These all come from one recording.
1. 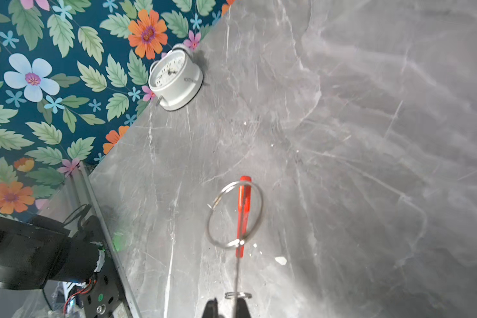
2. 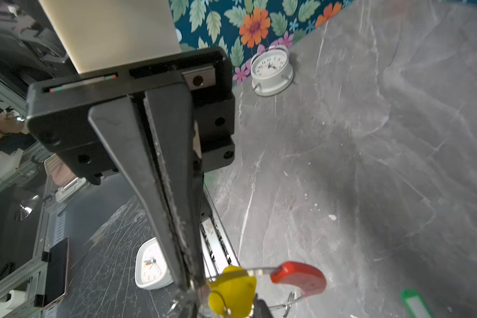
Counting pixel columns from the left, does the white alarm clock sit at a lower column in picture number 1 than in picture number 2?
yes
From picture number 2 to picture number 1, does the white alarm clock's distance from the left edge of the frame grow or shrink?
shrink
